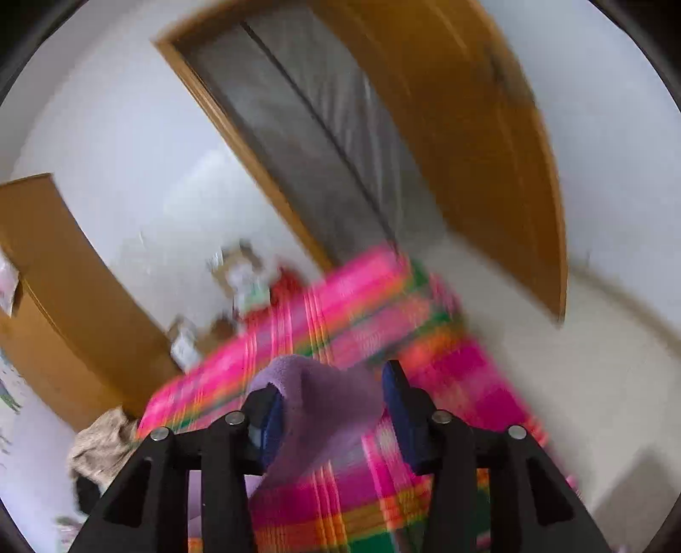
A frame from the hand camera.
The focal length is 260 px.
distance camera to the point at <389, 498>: 16.1 cm
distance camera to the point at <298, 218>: 116.9 cm
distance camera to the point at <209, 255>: 116.2 cm
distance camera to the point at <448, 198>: 127.8 cm
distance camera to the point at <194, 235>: 110.2 cm
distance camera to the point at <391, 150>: 134.1 cm
